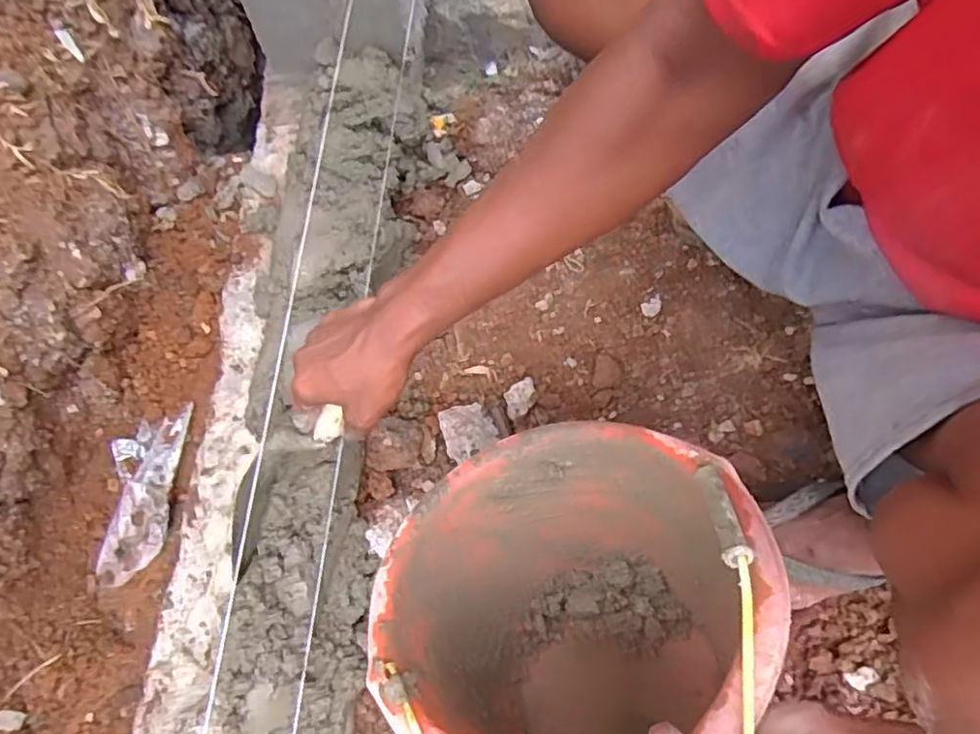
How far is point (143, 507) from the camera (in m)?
0.653
